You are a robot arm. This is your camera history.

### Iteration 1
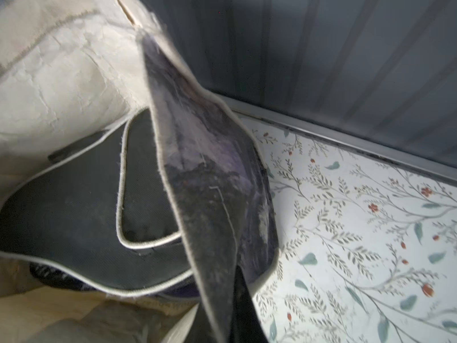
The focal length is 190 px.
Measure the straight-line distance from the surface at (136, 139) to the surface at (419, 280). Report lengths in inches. 17.3
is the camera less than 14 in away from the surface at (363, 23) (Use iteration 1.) Yes.

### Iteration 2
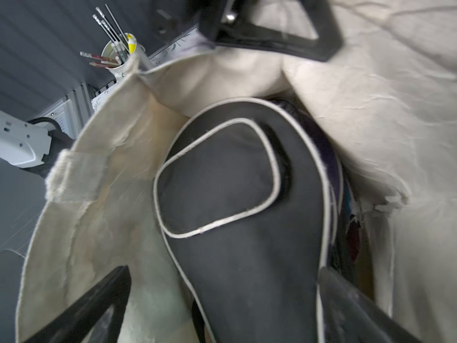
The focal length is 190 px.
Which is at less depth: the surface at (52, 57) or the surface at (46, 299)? surface at (46, 299)
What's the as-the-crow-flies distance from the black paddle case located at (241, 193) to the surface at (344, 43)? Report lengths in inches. 4.5

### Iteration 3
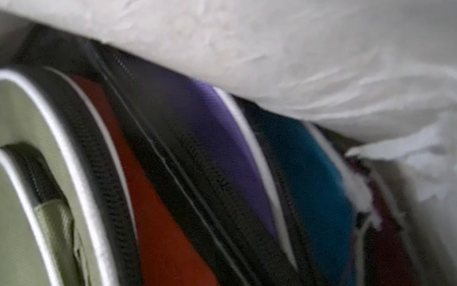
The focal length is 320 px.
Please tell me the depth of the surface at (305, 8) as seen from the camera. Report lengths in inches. 3.1

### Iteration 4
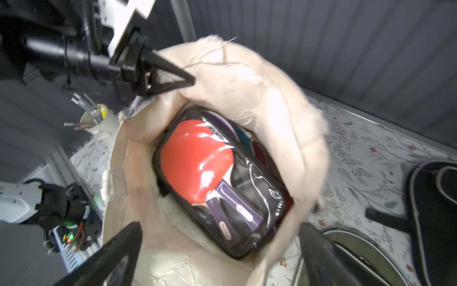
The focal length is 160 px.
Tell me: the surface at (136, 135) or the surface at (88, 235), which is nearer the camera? surface at (136, 135)
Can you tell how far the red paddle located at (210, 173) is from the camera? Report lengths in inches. 12.8
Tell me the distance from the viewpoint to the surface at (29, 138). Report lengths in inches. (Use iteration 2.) 13.1
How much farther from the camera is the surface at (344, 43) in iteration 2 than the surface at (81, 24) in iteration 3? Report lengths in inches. 1.3
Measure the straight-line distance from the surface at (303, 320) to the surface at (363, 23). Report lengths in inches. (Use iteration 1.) 15.0
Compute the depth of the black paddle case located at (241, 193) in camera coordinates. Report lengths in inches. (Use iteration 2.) 6.4
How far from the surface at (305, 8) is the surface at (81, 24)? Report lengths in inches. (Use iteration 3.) 2.1
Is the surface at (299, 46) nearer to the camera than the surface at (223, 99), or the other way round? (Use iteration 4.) surface at (223, 99)
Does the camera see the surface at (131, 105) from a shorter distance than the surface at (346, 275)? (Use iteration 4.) No.
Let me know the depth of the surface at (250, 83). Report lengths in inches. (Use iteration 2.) 6.3
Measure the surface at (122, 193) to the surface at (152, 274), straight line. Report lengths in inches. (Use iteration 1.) 2.8
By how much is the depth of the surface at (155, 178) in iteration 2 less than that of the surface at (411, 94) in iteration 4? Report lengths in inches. 7.4
